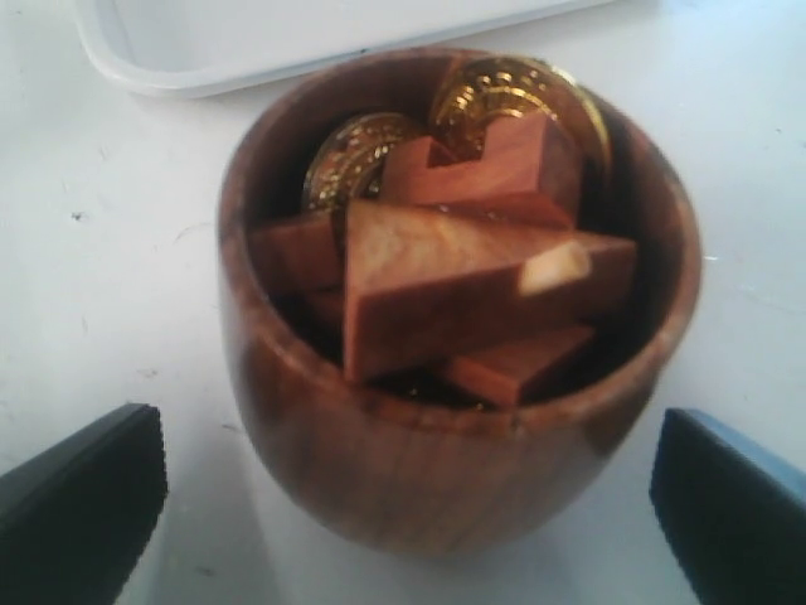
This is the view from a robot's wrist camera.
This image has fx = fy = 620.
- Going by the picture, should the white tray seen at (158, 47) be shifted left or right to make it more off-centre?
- Left.
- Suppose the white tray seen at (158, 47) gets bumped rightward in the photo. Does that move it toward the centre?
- Yes.
